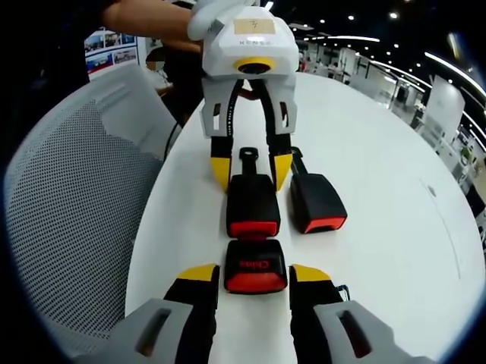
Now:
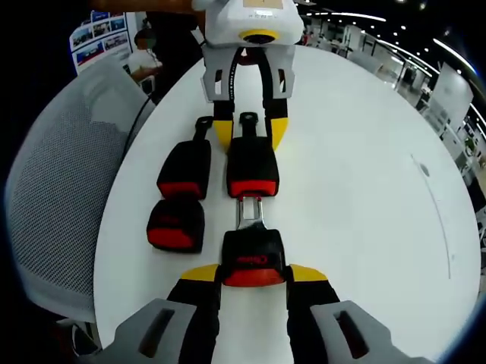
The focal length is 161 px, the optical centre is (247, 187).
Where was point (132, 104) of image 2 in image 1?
[157, 122]
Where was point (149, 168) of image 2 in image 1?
[193, 200]
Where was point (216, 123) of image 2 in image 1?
moved
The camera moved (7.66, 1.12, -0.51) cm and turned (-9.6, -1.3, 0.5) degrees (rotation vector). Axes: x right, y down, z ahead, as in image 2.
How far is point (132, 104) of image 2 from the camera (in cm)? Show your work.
Match in image 1: (157, 122)
Lens distortion: too large to triangulate
Estimated depth ≈ 25.3 cm
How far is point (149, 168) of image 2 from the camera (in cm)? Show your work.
Match in image 1: (193, 200)
Lens distortion: too large to triangulate
Estimated depth ≈ 19.9 cm
